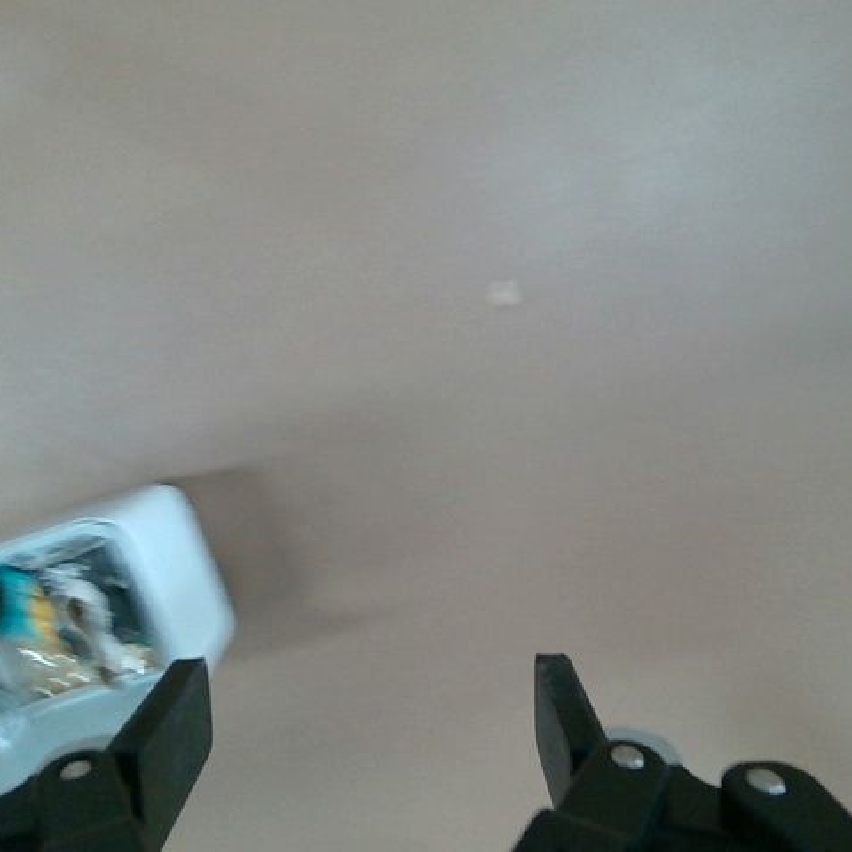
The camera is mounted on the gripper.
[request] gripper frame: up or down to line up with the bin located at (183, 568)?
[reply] Down.
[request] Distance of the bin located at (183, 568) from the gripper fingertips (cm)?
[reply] 38.4 centimetres.
